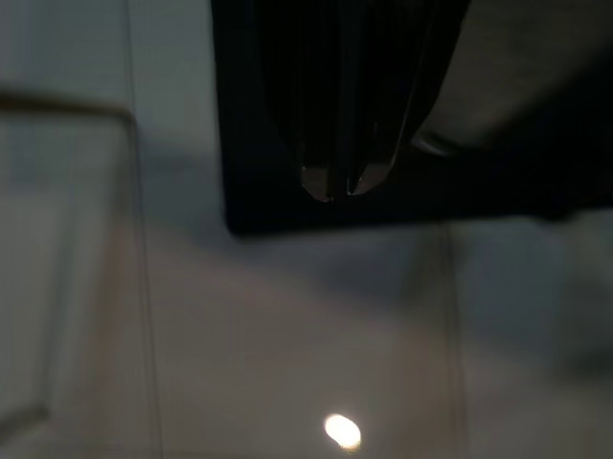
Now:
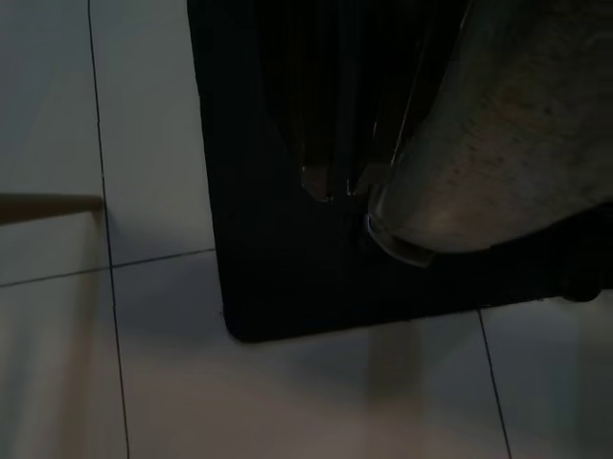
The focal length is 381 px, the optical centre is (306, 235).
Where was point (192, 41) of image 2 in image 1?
out of view
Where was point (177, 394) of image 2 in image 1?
[191, 280]
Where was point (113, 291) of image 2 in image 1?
[138, 190]
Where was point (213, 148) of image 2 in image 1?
[225, 59]
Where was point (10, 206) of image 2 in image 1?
[44, 100]
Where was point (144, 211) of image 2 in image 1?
[163, 119]
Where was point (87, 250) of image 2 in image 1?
[116, 153]
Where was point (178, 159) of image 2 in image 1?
[194, 69]
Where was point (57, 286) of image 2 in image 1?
[92, 184]
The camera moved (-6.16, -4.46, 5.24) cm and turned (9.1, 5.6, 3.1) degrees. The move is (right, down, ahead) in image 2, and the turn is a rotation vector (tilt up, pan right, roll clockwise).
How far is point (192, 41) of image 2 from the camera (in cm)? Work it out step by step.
In image 1: out of view, so can't triangulate
Depth by eye ≈ 61.6 cm
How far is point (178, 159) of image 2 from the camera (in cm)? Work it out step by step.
In image 1: (194, 69)
Lens distortion: small
With the camera's turn undone = (194, 69) rotated by (-9.1, -5.6, -3.1) degrees = (152, 140)
Shift in x = 152 − 178 = -26 px
Pixels from centre = 152 − 306 = -154 px
Depth = (focal length × move right − pixels from centre × move ahead) ÷ shift = (381 × (-6.16) − (-154) × 5.24) ÷ (-26) = (-2346.96 − (-806.96)) ÷ (-26) = -1540 ÷ (-26) = 59.2 cm
